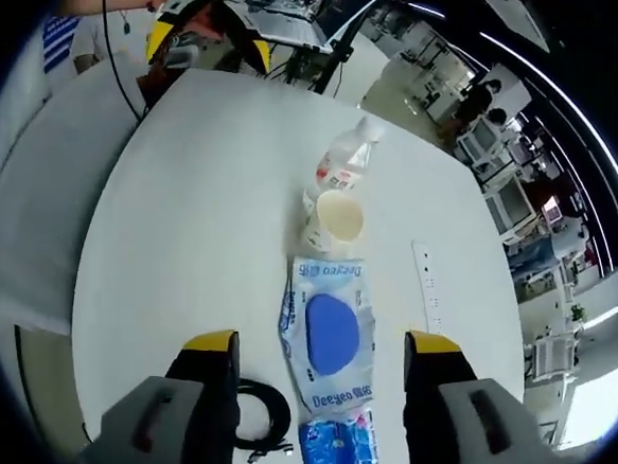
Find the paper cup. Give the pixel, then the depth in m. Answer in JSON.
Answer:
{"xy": [332, 219], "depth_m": 0.268}

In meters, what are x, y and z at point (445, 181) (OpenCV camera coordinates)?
(0.453, -0.169, 0.629)

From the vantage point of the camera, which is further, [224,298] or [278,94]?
[278,94]

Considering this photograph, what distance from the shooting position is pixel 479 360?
35.3cm

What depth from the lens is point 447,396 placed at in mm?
45

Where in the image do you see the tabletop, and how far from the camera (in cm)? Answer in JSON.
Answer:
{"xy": [189, 231], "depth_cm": 27.2}

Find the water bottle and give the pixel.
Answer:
[345,166]

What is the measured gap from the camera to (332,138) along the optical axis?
0.48 m

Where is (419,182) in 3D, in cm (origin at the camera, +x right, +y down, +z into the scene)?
(29.8, -13.5, 54.3)

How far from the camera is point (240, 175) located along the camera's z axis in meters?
0.34

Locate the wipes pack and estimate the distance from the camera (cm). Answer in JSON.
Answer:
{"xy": [332, 331], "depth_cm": 27.2}

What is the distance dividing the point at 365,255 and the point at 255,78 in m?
0.54

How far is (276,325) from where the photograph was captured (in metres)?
0.26

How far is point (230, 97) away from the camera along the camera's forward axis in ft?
1.39

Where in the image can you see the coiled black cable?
(263, 420)

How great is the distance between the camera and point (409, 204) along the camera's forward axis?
1.567ft

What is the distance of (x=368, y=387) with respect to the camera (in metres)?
0.25

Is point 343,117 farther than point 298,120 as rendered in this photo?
Yes

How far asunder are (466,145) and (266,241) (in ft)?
8.93

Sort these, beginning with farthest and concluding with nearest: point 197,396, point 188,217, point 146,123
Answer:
point 146,123 > point 188,217 > point 197,396

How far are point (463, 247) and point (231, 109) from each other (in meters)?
0.67

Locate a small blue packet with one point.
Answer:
(337, 452)

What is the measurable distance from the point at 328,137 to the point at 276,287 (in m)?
0.36
